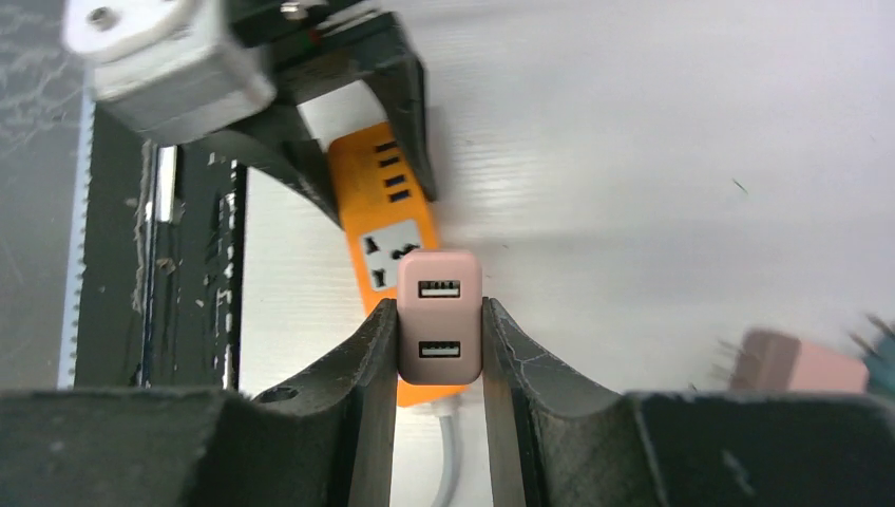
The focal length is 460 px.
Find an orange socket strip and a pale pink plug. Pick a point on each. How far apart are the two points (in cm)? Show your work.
Orange socket strip: at (383, 210), depth ≈ 25.8 cm
Pale pink plug: at (784, 363), depth ≈ 21.9 cm
Difference in the image plane ≈ 21.4 cm
Depth difference = 25.8 − 21.9 = 3.9 cm
Total distance = √(difference in the image plane² + depth difference²) = √(21.4² + 3.9²) = 21.8 cm
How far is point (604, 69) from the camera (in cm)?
27.9
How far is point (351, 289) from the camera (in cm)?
28.7
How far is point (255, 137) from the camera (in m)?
0.197
